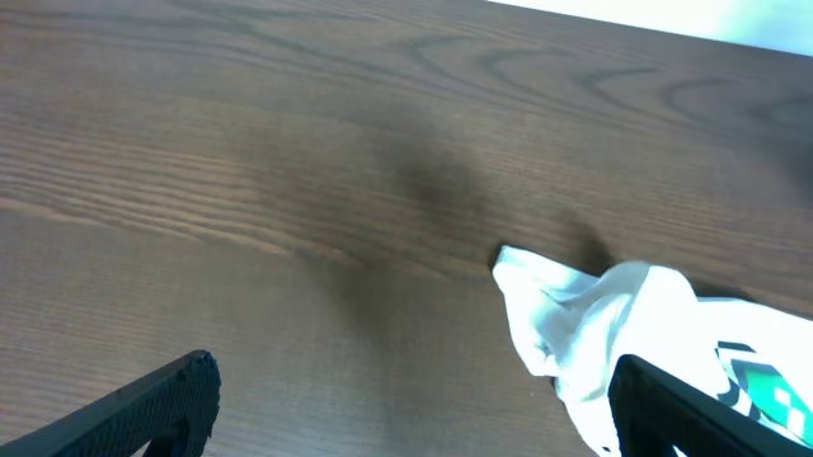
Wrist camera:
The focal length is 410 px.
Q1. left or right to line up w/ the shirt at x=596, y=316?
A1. right

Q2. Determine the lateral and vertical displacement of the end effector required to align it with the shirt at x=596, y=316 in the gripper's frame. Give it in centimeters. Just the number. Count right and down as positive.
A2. (11.9, 9.3)

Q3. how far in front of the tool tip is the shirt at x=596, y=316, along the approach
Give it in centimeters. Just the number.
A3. 14.0

